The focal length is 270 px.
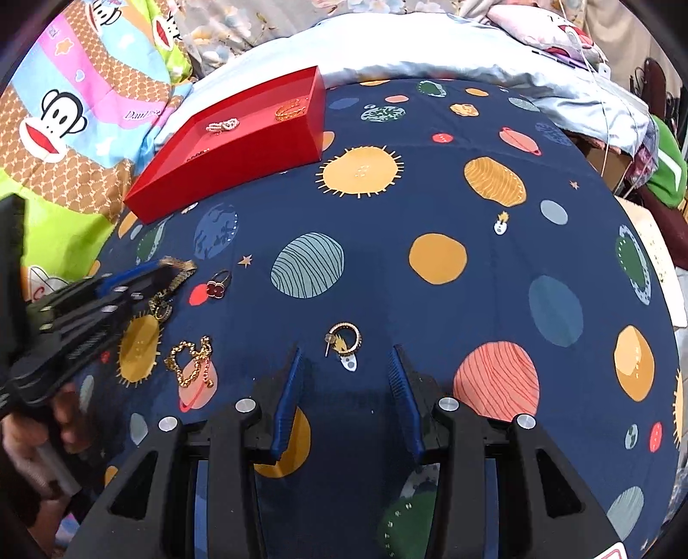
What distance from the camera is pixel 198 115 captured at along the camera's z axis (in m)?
0.340

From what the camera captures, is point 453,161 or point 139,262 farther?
point 139,262

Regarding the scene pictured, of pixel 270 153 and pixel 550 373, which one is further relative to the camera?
pixel 270 153

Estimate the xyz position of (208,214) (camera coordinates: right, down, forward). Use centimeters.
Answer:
(-12.7, -6.9, 21.8)

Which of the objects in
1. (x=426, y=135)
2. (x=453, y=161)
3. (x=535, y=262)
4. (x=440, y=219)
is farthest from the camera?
(x=426, y=135)

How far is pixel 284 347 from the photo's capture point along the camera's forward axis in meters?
0.142

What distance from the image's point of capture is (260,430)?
6.6cm

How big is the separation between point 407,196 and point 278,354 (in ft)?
0.437

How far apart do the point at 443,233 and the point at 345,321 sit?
8.1 centimetres

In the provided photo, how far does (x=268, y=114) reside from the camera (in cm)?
33.1

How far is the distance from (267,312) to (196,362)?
60mm

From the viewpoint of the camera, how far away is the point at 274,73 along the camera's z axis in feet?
1.254

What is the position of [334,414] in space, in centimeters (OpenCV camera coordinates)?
(-0.5, 6.0, 11.7)

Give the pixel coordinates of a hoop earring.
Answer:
(344, 337)

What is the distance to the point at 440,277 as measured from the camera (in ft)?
0.460

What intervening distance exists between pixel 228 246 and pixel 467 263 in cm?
17.1

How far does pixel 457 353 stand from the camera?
118 mm

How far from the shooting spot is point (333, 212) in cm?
18.3
